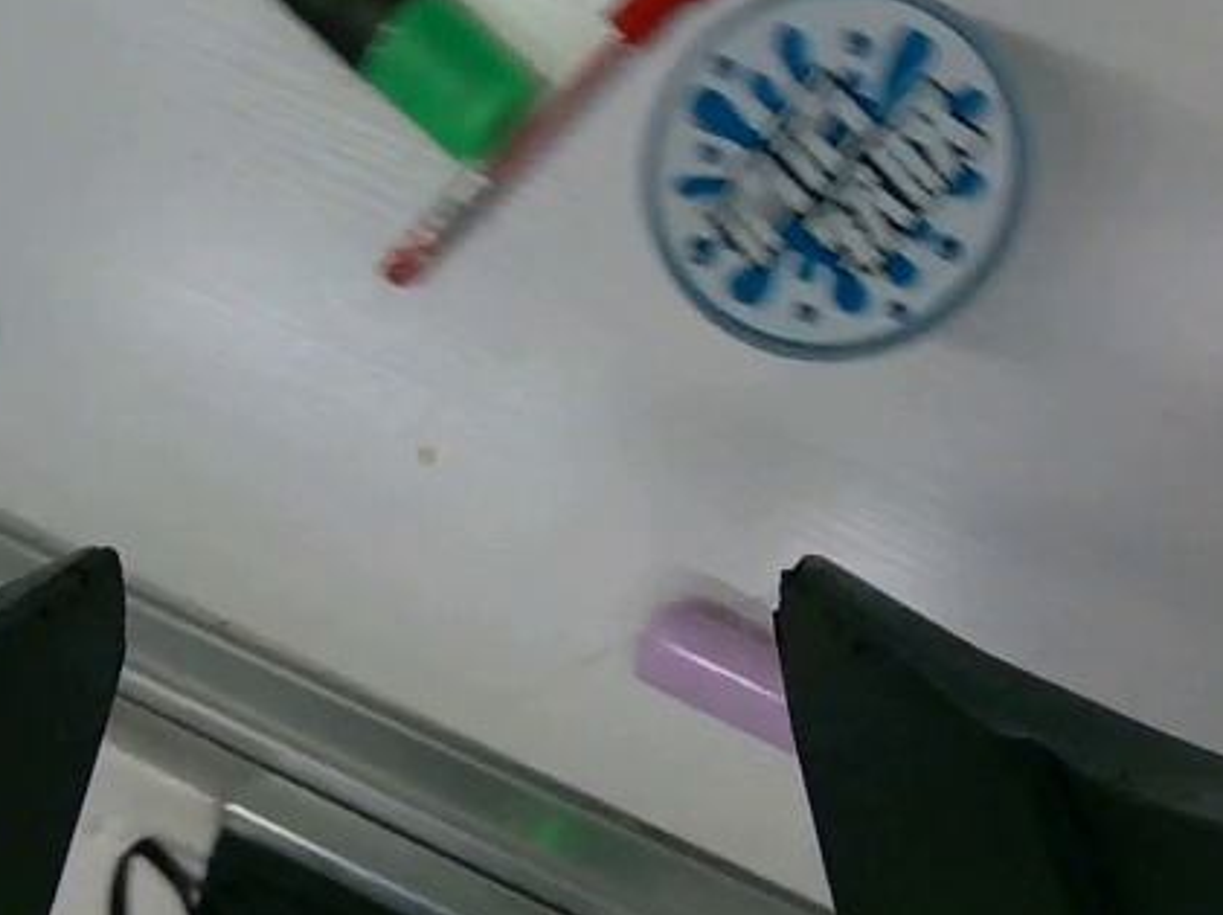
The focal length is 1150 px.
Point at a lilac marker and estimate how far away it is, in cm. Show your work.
Location: (707, 655)
Opposite edges: (707, 714), (750, 622)
Size in the image = √((750 - 707)² + (714 - 622)²) = 102 px
Actual size ≈ 2.6 cm
Distance = focal length · actual size / size in the image = 1150 · 2.6 / 102 = 29.3 cm
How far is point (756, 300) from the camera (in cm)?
20.1
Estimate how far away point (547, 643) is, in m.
0.32
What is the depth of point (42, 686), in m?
0.12
